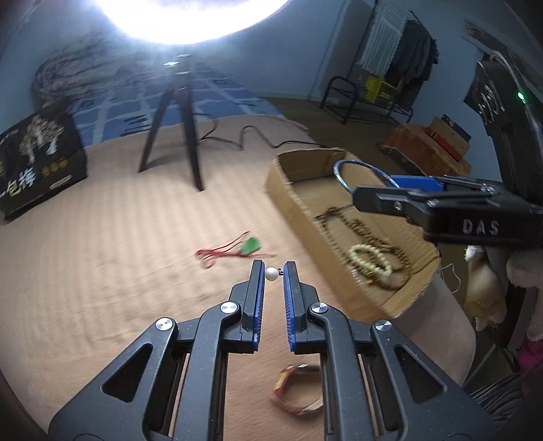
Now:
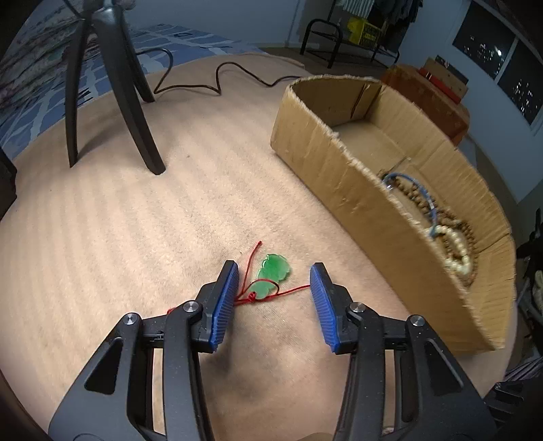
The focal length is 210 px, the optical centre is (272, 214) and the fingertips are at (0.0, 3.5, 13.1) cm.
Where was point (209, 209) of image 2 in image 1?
[226, 213]
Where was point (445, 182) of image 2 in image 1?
[384, 220]
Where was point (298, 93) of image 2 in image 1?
[281, 160]
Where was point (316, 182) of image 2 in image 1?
[284, 209]
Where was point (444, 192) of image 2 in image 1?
[384, 226]
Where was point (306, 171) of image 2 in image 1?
[280, 203]
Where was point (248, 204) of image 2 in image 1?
[247, 214]
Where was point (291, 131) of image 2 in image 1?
[272, 181]
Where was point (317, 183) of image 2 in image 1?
[284, 210]
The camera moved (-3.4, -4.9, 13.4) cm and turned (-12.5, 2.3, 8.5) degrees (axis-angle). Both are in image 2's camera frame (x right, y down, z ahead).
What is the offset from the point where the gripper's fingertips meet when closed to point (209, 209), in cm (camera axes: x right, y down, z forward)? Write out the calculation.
Match in image 1: (226, 213)
Lens distortion: small
Corrected for the turn = (226, 213) rotated by (12.5, -2.3, -8.5) degrees = (213, 174)
Parallax in y = 174 − 209 = -35 px
Pixels from centre = 174 − 214 = -40 px
Depth = (focal length × move down − pixels from centre × move ahead) ÷ parallax = (210 × (-4.9) − (-40) × 13.4) ÷ (-35) = (-1029 − (-536)) ÷ (-35) = -493 ÷ (-35) = 14.1 cm
Right of the camera = (x − centre x) × depth ÷ focal length = (209 − 272) × 14.1 ÷ 210 = -4.2 cm
Down from the camera = (y − centre y) × depth ÷ focal length = (209 − 214) × 14.1 ÷ 210 = -0.3 cm
Offset = (right, down, depth) − fingertips = (-4.2, -0.3, 14.1) − (0.0, 3.5, 13.1) = (-4.2, -3.8, 1.0) cm
Would the fingertips close on that exact spot? no
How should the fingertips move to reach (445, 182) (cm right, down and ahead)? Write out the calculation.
Match in image 1: (384, 220)
Lens distortion: too large to triangulate
Depth by eye ≈ 18.6 cm
Right of the camera ≈ 20.9 cm
Down from the camera ≈ -3.8 cm
Offset = (right, down, depth) − fingertips = (20.9, -3.8, 18.6) − (0.0, 3.5, 13.1) = (20.9, -7.3, 5.5) cm
Would the fingertips close on that exact spot? no
